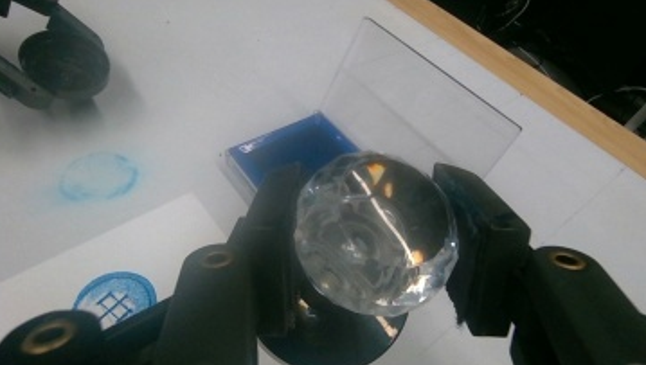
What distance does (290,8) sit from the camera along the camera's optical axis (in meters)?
0.461

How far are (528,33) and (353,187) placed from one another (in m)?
2.116

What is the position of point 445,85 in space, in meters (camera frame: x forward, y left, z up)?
(0.249, -0.079, 0.062)

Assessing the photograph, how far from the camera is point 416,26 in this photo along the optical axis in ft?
1.558

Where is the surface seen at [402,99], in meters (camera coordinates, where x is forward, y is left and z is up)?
(0.275, -0.056, 0.058)

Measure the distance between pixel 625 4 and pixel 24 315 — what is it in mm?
1912

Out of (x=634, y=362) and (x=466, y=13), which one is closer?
(x=634, y=362)

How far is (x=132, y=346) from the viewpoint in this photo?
6.4 cm

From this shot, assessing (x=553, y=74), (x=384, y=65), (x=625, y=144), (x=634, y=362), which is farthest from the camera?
(x=553, y=74)

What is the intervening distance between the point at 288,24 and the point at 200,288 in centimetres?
42.0

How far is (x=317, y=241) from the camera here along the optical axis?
0.087 meters

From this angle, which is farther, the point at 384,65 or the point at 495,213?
the point at 384,65

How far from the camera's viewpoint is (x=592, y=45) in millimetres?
1571

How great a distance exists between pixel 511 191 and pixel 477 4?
1391 millimetres

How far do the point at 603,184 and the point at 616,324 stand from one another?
348 mm

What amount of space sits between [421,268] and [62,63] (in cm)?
29.8

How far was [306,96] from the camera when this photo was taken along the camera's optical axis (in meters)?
0.360

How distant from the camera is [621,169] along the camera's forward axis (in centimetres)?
35.0

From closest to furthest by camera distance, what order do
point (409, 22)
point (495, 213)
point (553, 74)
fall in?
point (495, 213) → point (409, 22) → point (553, 74)

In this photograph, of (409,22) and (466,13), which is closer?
(409,22)

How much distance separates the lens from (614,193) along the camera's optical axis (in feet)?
1.077

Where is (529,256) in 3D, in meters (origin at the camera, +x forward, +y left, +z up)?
(0.072, -0.039, -0.014)

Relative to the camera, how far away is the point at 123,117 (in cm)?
31.4
